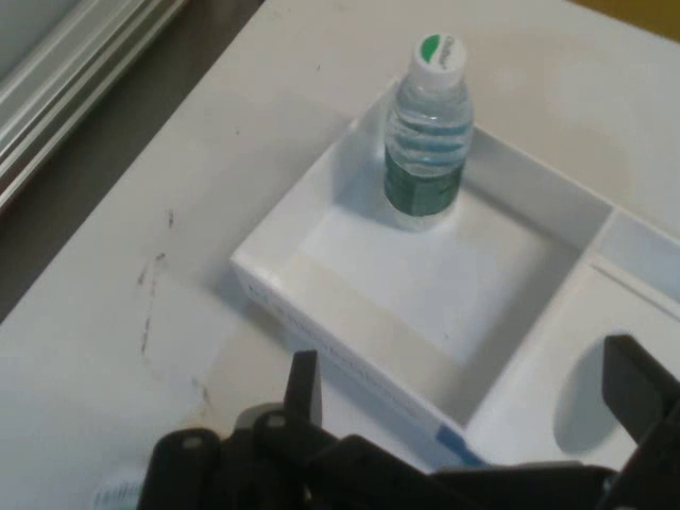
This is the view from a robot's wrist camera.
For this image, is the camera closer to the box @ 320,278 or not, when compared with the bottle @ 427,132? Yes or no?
no
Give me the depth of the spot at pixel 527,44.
0.616 meters
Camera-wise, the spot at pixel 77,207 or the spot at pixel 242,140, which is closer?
the spot at pixel 242,140
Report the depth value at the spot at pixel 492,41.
0.618 meters
